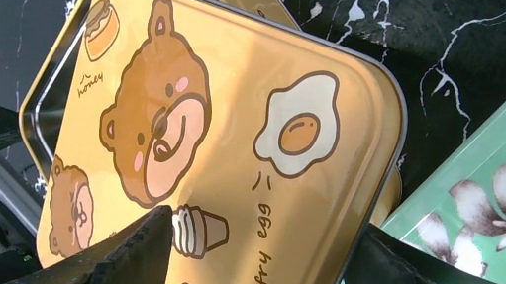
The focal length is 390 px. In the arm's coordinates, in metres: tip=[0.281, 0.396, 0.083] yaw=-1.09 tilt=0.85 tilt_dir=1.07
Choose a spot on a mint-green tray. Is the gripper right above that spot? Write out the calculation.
Mint-green tray: at (491, 212)
Spot straight below the gripper: (251, 219)
Gap right in the image ≈ 0.078 m
Gap up in the image ≈ -0.004 m
Image right, in the arm's axes = (cos(yaw), sin(yaw)) = (cos(-1.09), sin(-1.09)) = (0.462, -0.887)
Image up, in the arm's axes = (-sin(yaw), cos(yaw)) = (0.887, 0.462)
Move = gap right × image right + gap up × image up = 0.078 × (0.462, -0.887) + (-0.004) × (0.887, 0.462) = (0.032, -0.071) m
Target = tip + move = (0.281, 0.396) + (0.032, -0.071) = (0.313, 0.325) m
Distance to move = √(0.032² + (-0.071)²) = 0.078 m
Lined up (within 0.02 m)? 0.078 ≥ 0.02, so no
